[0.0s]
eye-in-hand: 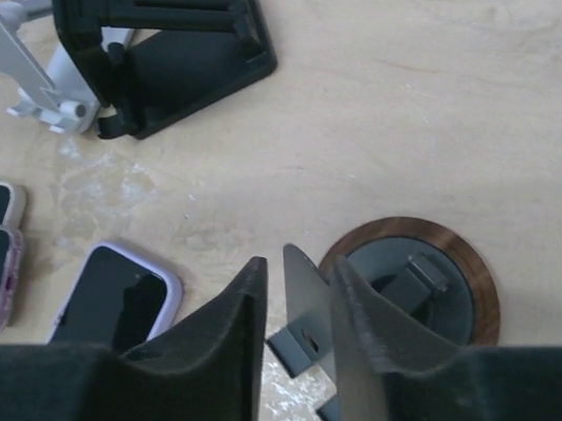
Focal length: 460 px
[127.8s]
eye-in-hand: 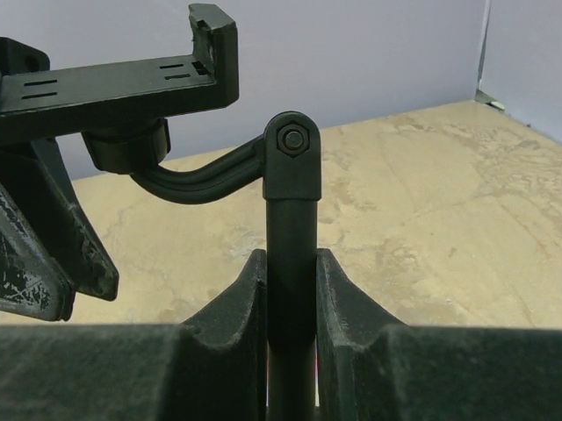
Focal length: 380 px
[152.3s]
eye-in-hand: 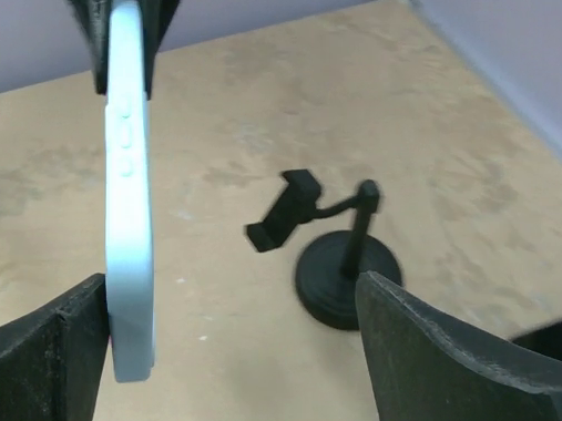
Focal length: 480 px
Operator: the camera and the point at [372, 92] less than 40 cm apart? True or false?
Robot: False
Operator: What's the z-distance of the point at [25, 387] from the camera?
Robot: 8 cm
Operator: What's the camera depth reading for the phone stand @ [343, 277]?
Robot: 49 cm
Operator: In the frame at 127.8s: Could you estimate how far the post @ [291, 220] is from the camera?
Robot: 12 cm
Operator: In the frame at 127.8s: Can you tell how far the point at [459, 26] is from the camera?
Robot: 51 cm
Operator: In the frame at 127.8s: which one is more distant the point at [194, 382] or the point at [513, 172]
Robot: The point at [513, 172]
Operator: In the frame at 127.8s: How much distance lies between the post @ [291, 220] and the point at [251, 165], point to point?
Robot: 2 cm
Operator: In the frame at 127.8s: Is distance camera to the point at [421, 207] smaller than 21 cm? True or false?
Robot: False
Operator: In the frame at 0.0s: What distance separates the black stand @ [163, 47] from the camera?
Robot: 32 cm
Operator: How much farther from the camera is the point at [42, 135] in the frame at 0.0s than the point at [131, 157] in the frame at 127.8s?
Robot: 24 cm
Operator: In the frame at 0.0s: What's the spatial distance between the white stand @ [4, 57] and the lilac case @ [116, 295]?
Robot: 17 cm
